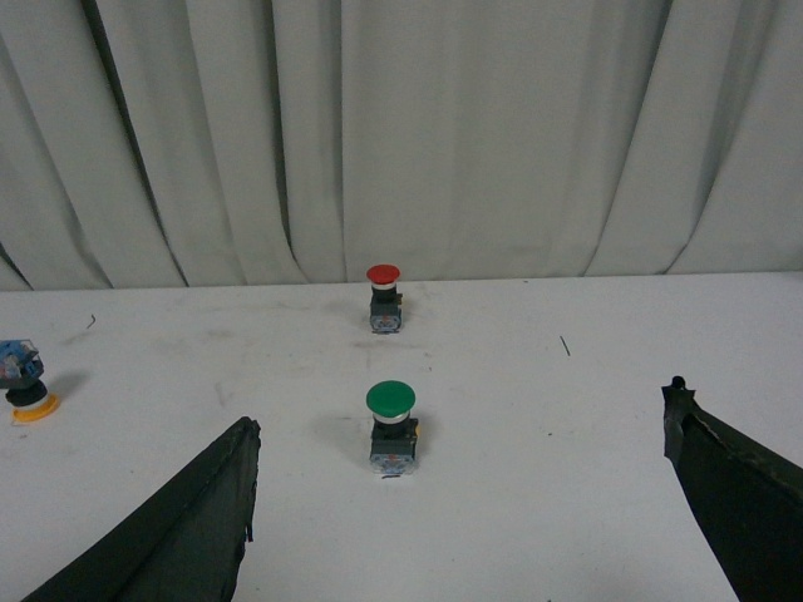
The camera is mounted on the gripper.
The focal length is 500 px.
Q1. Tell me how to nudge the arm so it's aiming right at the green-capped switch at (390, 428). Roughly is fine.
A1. 2 cm left / 20 cm down

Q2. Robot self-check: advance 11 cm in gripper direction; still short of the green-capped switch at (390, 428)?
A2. yes

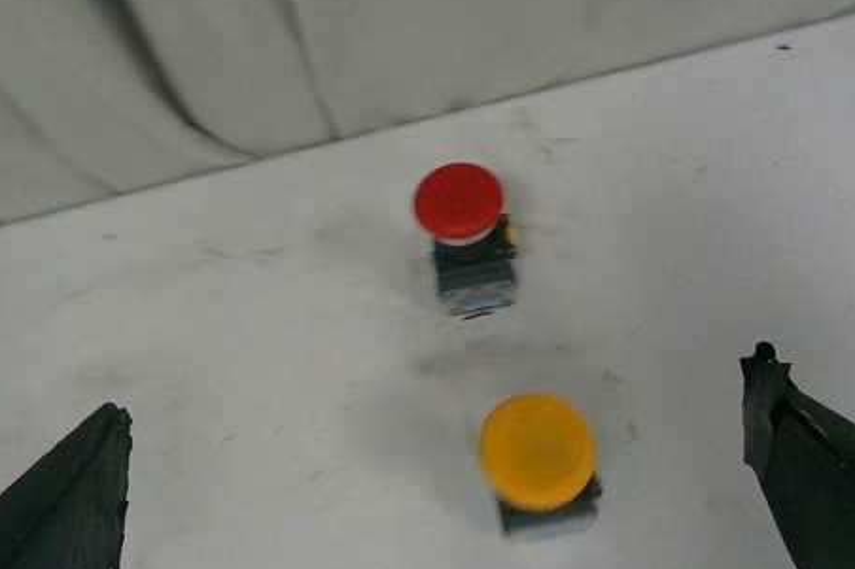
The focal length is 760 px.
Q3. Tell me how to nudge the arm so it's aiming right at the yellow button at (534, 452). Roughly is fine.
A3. 5 cm right / 11 cm down

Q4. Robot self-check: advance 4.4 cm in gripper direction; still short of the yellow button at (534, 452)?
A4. yes

